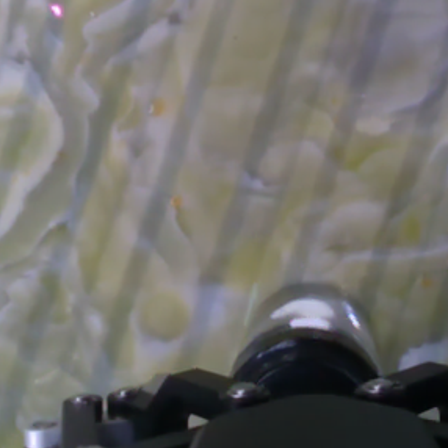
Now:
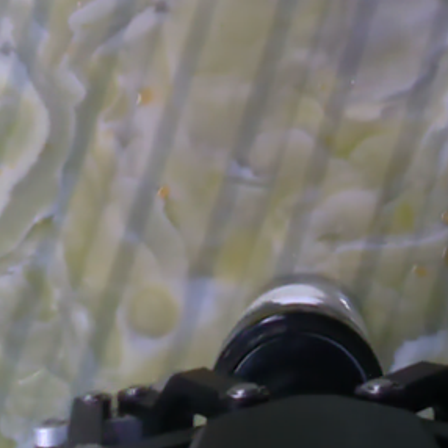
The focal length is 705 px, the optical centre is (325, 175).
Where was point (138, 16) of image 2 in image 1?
[151, 27]
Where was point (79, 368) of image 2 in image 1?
[92, 369]
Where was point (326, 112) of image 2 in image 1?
[336, 124]
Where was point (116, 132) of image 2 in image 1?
[129, 142]
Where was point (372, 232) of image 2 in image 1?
[378, 243]
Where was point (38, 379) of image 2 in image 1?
[53, 379]
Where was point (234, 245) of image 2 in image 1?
[244, 253]
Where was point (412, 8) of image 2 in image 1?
[424, 23]
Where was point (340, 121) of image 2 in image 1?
[350, 134]
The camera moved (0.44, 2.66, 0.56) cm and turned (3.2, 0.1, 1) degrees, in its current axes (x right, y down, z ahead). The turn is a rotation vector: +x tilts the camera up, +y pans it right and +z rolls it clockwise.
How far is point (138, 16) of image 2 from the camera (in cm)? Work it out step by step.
Match in image 1: (151, 27)
Lens distortion: small
Corrected for the turn = (151, 27) rotated by (-3.2, -0.1, -1) degrees = (149, 71)
Shift in y = 71 - 16 = 55 px
Pixels from centre = 71 - 175 = -104 px
Depth = (focal length * move down - pixels from centre * move ahead) / shift = (705 * 2.66 - (-104) * 0.56) / 55 = (1875.3 - (-58.24)) / 55 = 1933.54 / 55 = 35.2 cm
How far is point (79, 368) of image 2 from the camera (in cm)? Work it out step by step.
Match in image 1: (92, 369)
Lens distortion: small
Corrected for the turn = (92, 369) rotated by (-3.2, -0.1, -1) degrees = (90, 416)
Shift in y = 416 - 368 = 48 px
Pixels from centre = 416 - 175 = 241 px
Depth = (focal length * move down - pixels from centre * move ahead) / shift = (705 * 2.66 - 241 * 0.56) / 48 = (1875.3 - 134.96) / 48 = 1740.34 / 48 = 36.3 cm
